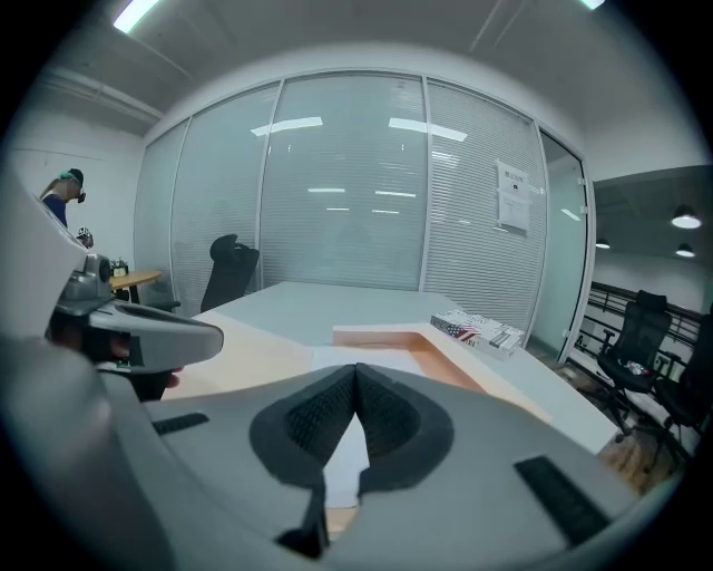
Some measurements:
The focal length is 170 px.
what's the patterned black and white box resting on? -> it's resting on the table, near the glass wall.
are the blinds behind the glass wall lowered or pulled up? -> the blinds are lowered.
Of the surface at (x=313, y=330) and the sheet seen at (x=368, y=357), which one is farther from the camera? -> the surface at (x=313, y=330)
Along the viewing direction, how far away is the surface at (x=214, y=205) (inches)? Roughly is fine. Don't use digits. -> forty inches
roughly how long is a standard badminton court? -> about 13.4 metres
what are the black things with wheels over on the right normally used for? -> they're office chairs, so they're for sitting on, usually at a desk.
